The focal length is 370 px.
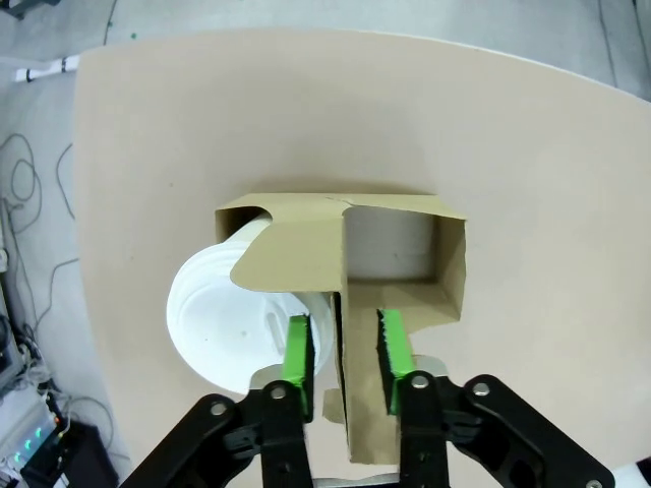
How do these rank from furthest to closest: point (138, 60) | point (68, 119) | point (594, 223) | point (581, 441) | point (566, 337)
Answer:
point (68, 119) > point (581, 441) > point (566, 337) > point (594, 223) > point (138, 60)

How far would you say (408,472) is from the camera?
0.230 feet

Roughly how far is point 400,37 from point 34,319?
6.671 feet

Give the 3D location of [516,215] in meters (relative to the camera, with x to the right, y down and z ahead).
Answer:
(0.189, -0.034, 0.332)

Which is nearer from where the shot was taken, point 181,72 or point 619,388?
point 181,72

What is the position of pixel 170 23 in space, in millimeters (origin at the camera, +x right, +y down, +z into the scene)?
(-568, -827, 1093)

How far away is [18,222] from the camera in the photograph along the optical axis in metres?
1.323

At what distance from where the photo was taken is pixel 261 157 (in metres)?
0.326

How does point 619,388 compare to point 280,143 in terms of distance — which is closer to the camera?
point 280,143

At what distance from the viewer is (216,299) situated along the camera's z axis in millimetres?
185

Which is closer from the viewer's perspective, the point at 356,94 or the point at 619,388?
the point at 356,94

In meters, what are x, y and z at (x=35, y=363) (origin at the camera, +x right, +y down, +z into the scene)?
(-1.586, 0.624, 1.502)

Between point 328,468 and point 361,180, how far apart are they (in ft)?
1.183

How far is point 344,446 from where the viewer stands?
16.12 inches

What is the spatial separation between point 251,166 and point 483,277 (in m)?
0.251

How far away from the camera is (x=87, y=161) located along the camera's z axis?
1.080ft

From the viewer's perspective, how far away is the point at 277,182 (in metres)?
0.332

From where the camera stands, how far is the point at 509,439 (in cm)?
8.1

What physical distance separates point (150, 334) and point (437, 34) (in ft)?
3.924

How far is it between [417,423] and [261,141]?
288mm

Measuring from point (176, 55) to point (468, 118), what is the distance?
0.283 m

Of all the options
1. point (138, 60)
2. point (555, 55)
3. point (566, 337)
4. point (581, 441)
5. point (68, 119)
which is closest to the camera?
point (138, 60)

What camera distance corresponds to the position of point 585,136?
0.306m
